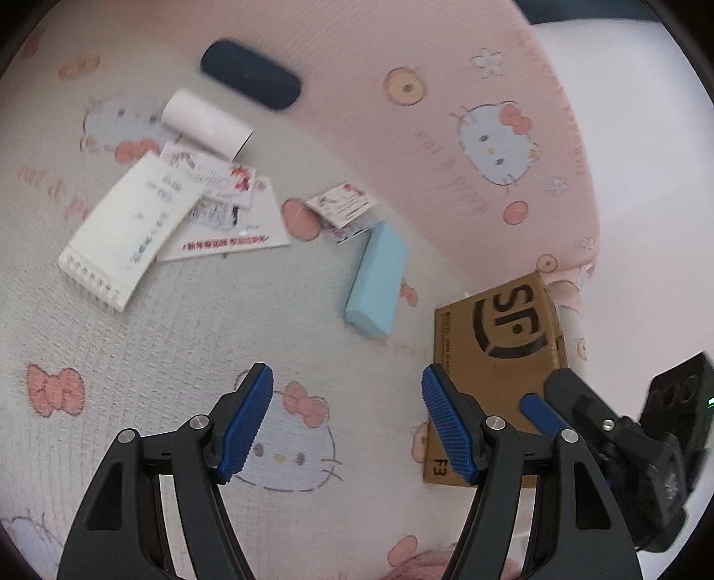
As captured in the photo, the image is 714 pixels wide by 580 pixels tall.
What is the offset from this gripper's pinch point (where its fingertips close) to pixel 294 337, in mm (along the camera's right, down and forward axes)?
(-54, 3, 124)

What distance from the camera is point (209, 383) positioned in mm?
185

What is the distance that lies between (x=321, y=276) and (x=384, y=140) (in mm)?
256

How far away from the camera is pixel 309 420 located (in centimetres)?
23.7

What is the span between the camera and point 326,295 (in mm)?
299

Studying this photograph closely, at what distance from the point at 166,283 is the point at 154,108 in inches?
8.33

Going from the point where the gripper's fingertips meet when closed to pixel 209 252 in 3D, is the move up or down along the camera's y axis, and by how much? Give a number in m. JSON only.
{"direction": "up", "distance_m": 0.074}

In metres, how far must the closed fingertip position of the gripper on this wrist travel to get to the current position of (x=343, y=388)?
0.159

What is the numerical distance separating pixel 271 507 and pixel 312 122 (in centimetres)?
47.4

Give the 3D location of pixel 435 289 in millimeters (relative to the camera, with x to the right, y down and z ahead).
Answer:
(151, -14, 479)

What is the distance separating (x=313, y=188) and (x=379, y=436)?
0.316 metres

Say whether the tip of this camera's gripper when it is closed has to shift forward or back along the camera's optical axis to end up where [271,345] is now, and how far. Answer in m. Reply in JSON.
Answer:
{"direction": "forward", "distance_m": 0.105}

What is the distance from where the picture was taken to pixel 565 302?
537 millimetres

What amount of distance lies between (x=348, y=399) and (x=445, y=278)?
0.342 meters

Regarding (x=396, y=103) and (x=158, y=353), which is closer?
(x=158, y=353)

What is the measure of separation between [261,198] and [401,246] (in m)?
0.205

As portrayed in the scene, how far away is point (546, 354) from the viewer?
275mm

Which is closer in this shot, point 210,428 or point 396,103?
point 210,428

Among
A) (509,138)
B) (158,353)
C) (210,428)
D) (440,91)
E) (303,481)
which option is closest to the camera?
(210,428)

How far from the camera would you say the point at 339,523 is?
21.3 centimetres

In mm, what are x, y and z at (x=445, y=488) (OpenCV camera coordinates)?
(149, 303, 339)

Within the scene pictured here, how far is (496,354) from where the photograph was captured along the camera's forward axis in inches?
13.07

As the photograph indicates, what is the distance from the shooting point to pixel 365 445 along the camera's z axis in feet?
0.893

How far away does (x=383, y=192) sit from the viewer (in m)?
0.437

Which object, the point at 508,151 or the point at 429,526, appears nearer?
the point at 429,526

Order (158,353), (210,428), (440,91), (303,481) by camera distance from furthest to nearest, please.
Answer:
1. (440,91)
2. (303,481)
3. (158,353)
4. (210,428)

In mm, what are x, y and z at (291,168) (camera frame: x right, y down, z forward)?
(-76, -163, 313)
